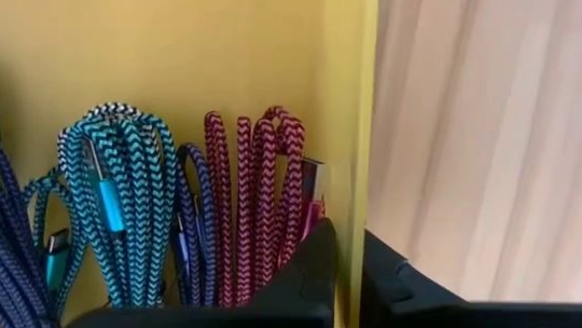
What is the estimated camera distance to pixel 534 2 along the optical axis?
0.106 meters

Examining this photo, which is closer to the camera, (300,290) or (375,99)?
(300,290)

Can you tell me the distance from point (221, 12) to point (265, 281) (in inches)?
3.49

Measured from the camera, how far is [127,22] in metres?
0.113

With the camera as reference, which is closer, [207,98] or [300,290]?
[300,290]

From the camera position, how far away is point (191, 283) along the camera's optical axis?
118mm

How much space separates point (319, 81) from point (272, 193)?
0.130ft

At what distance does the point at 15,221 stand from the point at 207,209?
6.2 cm

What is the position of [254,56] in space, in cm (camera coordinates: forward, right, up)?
(11.4, -1.2, 3.5)

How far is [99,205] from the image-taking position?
0.109 m

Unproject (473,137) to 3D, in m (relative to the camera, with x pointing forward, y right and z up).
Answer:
(0.117, 0.063, 0.009)

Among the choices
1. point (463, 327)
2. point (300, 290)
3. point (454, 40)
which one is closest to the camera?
point (463, 327)

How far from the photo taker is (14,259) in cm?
11.4

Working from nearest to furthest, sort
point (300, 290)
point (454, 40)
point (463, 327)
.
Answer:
1. point (463, 327)
2. point (300, 290)
3. point (454, 40)

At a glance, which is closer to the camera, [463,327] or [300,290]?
[463,327]

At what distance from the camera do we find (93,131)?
10.4cm

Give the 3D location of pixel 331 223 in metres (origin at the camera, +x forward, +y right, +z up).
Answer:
(0.099, 0.012, -0.017)

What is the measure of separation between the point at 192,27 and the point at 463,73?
0.293 feet

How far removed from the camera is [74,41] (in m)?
0.115

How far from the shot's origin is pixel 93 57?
11.6 cm

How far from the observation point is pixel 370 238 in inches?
3.40

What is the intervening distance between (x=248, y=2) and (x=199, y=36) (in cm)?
1.9

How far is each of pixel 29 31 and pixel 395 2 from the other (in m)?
0.117
